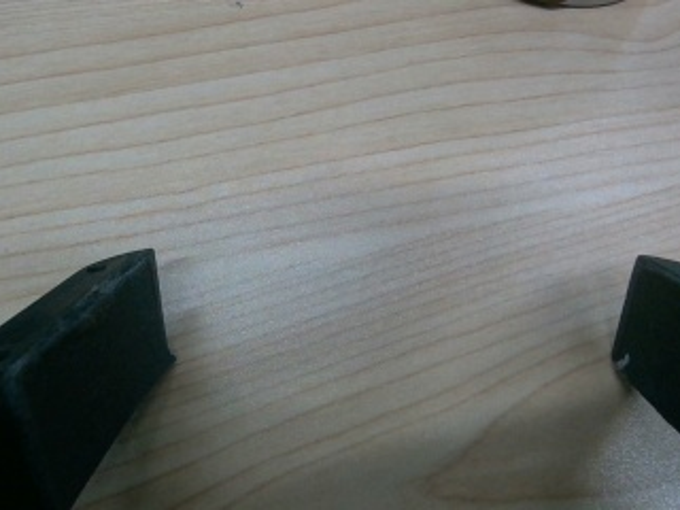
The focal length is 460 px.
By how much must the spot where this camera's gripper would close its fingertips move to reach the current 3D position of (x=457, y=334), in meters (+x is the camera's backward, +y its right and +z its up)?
(0.013, 0.014, -0.010)

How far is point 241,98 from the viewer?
128mm

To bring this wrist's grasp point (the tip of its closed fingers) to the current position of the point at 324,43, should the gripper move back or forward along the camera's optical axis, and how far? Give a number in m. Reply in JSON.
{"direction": "forward", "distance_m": 0.023}

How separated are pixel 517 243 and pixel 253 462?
0.07 m

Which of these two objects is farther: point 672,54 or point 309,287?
point 672,54

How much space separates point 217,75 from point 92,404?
0.321 ft

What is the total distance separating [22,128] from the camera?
0.12 meters

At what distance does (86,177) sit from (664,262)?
0.417 feet

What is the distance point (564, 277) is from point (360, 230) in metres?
0.05

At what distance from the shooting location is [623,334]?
0.278 ft

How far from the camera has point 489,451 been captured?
90 mm

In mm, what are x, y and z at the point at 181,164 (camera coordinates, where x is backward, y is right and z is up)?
(-119, -40, 23)

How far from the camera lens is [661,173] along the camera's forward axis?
0.12m

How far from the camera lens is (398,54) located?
13.4cm

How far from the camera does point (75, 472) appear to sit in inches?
2.44

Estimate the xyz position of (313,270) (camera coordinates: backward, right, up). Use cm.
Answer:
(-10.6, -0.6, -0.4)

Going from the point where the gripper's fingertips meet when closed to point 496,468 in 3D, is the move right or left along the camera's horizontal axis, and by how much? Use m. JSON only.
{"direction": "right", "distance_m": 0.019}

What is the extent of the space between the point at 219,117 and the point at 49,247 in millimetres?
53

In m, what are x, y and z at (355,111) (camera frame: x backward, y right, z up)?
(-0.126, 0.004, 0.039)

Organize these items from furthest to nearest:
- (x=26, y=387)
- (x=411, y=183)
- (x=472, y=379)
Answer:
(x=411, y=183)
(x=472, y=379)
(x=26, y=387)

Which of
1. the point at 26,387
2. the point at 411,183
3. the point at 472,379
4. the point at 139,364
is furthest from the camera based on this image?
the point at 411,183

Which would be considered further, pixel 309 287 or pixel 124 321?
pixel 309 287

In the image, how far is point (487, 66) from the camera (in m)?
0.13

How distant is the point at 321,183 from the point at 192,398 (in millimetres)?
58

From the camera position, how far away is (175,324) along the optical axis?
101mm

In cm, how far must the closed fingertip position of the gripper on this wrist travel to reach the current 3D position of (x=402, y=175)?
2.8

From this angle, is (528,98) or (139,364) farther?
(528,98)
